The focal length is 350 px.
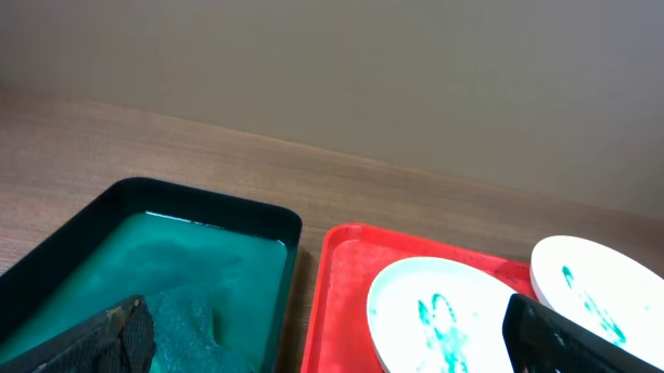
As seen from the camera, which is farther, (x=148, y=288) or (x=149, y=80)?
(x=149, y=80)

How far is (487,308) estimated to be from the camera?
35.1 cm

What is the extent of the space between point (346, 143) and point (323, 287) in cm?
34.6

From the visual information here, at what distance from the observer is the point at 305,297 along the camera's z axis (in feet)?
1.055

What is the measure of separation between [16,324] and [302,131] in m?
0.453

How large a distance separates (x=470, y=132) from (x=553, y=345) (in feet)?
1.914

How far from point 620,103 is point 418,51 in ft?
1.163

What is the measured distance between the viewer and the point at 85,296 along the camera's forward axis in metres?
0.266

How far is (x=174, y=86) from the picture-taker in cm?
57.5

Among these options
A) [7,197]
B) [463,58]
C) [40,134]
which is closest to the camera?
[7,197]

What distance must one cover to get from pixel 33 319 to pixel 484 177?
2.136 ft

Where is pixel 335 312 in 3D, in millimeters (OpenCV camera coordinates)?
(3, 111, 309)

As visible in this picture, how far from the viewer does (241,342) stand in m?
0.264

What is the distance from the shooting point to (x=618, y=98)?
0.580m

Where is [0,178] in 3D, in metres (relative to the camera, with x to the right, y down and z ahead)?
(-0.351, -0.009, 0.367)

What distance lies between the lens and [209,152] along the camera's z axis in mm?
517

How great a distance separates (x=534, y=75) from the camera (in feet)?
1.847

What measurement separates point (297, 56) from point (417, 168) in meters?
0.281

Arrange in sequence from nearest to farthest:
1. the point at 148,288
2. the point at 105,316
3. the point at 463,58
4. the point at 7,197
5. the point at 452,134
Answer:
the point at 105,316
the point at 148,288
the point at 7,197
the point at 463,58
the point at 452,134

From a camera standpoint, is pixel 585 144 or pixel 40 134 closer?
pixel 40 134

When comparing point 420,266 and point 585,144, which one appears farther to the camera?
point 585,144

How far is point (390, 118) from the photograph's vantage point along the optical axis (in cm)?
60.0

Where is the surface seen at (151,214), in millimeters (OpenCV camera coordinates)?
(-188, 29, 363)
